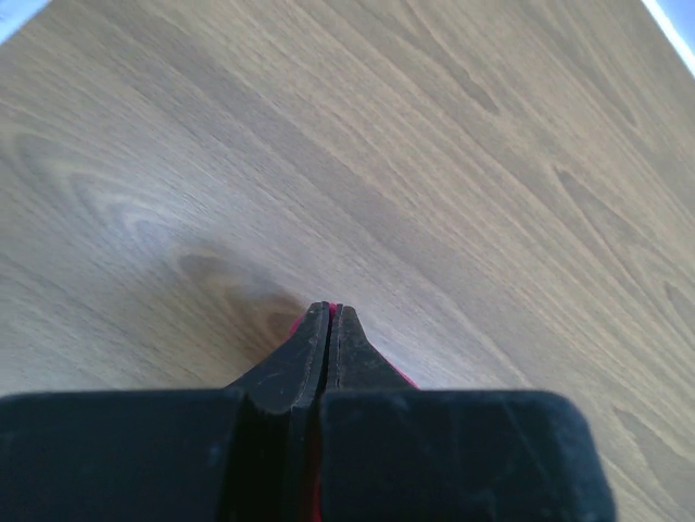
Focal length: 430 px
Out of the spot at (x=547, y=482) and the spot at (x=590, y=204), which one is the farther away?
The spot at (x=590, y=204) is further.
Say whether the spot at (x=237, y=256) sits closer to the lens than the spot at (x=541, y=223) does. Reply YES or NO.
YES.
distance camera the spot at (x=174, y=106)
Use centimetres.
17.6 cm, roughly.
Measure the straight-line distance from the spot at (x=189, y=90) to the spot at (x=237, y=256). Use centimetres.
About 7.2 cm, straight-line.
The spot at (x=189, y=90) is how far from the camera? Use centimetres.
Roughly 17.8 cm.
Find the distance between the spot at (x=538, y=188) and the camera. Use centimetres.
Estimated at 24.8 cm.
